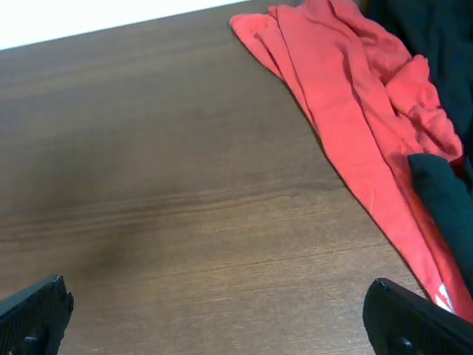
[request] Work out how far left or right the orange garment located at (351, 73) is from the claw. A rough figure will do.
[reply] right by 18 cm
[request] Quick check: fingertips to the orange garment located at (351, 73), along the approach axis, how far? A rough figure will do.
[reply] approximately 39 cm
